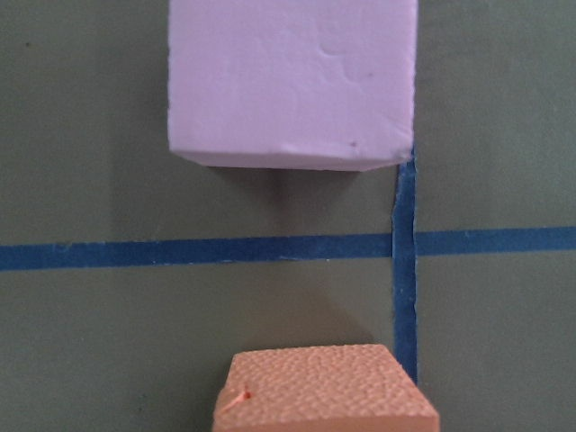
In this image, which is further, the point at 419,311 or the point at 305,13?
the point at 419,311

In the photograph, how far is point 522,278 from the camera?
17.1 cm

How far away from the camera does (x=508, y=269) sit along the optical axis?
170mm

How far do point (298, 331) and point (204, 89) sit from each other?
103 mm

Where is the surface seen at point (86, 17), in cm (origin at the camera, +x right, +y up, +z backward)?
(-7.5, 7.5, -15.6)

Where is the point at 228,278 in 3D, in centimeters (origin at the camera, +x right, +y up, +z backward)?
(-2.4, -2.4, -16.4)

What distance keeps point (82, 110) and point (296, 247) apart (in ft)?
0.317

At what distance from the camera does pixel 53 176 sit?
15.8cm

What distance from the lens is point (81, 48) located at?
15.6 centimetres

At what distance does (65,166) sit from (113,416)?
0.099 meters

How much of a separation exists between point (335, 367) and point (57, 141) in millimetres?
131

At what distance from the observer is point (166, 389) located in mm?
165

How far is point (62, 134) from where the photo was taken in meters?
0.158

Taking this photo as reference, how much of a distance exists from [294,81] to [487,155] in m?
0.101

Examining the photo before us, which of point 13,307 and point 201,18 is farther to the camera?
point 13,307

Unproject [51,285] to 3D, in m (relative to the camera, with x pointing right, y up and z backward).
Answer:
(-0.091, -0.026, -0.160)

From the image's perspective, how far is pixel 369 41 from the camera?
0.344 feet

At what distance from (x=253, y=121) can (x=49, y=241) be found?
0.105 metres

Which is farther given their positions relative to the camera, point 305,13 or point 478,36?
point 478,36

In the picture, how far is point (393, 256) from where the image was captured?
16.7 centimetres

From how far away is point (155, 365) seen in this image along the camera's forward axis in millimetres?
164
